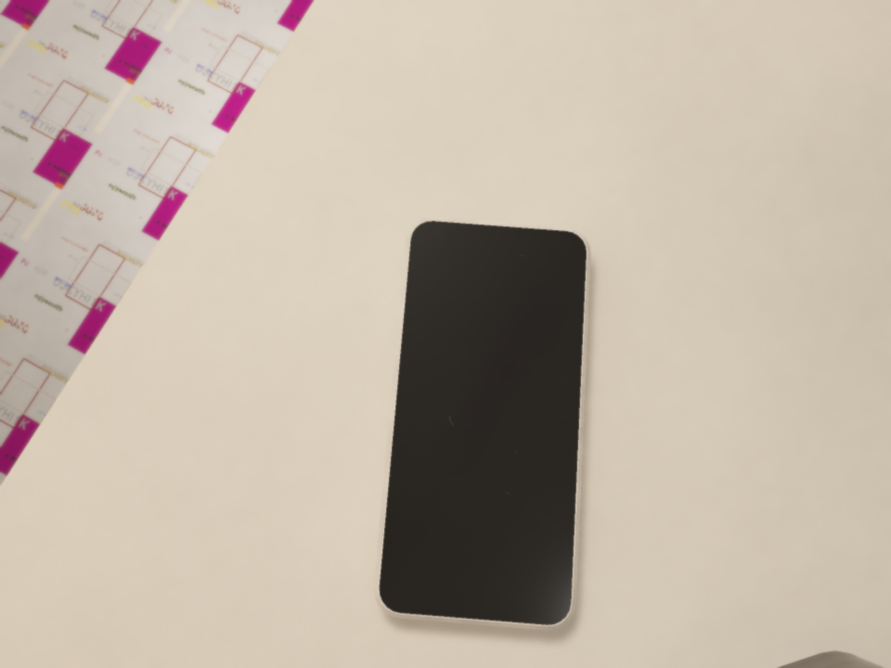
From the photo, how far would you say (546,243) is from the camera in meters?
0.286

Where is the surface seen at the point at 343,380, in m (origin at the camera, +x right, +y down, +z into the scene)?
(-0.038, 0.017, 0.284)

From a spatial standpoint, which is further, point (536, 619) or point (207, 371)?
point (207, 371)

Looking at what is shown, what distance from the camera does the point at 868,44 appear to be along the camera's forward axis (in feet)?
1.022

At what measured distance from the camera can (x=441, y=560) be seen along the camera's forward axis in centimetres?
26.4

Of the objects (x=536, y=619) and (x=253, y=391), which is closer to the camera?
(x=536, y=619)

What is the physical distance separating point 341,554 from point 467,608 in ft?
0.159

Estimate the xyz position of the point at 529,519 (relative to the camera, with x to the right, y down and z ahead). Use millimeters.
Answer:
(29, 65, 267)

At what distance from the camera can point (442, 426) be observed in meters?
0.273

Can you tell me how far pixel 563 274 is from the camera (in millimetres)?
284

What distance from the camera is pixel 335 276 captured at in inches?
11.49

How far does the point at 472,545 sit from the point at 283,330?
10.5 centimetres

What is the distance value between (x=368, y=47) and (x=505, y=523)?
19.5 cm

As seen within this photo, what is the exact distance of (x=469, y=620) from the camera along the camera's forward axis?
0.260 metres

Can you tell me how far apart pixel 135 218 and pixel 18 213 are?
0.154 m

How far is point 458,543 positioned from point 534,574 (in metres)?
0.028

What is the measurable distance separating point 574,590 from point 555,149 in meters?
0.166

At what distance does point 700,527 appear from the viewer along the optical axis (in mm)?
274

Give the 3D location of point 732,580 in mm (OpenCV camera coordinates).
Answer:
(102, 87, 271)

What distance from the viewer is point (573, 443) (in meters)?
0.272
